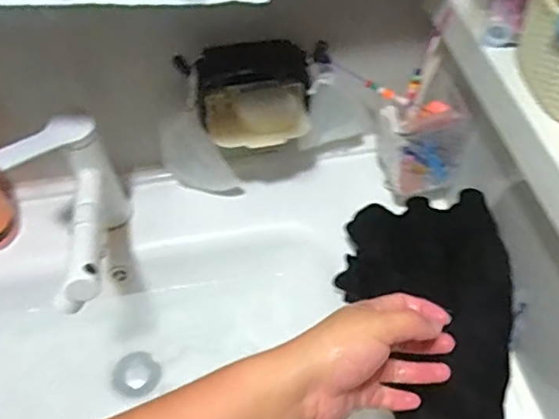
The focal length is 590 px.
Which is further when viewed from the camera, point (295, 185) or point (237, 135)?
point (295, 185)

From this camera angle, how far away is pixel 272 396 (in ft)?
1.12

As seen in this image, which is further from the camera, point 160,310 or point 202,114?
point 160,310

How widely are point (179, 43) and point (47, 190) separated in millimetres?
302

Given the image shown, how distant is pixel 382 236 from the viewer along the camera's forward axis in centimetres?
64.2

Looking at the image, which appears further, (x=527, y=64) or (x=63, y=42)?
(x=63, y=42)

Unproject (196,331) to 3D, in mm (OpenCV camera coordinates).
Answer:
(-104, 154, 748)

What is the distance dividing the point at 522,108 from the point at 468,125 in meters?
0.14

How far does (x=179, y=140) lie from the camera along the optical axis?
701 mm

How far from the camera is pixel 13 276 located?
0.74m

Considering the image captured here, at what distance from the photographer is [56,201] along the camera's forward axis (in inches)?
29.25

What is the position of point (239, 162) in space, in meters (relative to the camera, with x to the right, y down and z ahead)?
(-0.051, -0.061, 0.769)

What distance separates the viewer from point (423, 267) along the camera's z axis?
0.60m

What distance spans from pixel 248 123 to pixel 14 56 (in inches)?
12.07

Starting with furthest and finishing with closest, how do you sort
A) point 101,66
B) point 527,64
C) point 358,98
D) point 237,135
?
point 101,66
point 358,98
point 237,135
point 527,64

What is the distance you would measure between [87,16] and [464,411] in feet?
2.14

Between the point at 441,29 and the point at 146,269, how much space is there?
448 mm

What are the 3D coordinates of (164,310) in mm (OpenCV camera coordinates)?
(-144, 127, 747)

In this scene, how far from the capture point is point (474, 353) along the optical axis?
21.71 inches

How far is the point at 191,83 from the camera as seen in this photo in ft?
2.15

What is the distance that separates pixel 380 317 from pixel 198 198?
430 mm

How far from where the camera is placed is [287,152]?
78.7 cm

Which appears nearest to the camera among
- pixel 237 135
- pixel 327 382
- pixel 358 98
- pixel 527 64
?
pixel 327 382
